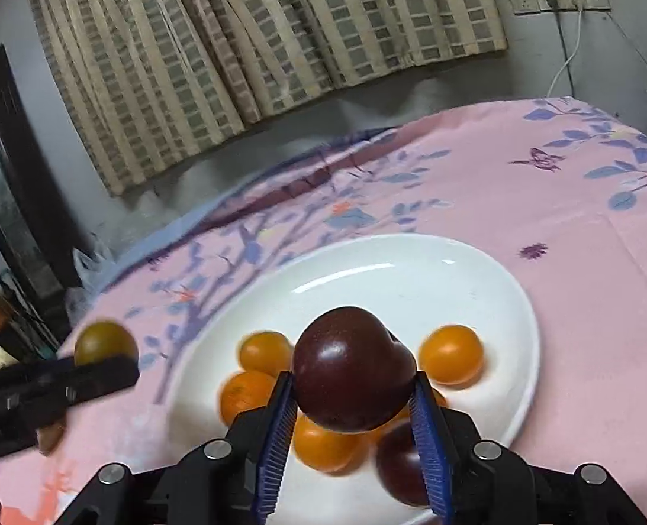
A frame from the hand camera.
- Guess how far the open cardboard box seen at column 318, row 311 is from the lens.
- This image doesn't seem to have an open cardboard box in it.
- Does the spot at column 548, row 135 fall at a range of less than 0.8 m from the camera? Write 1 for yes and 0 for no.
- 1
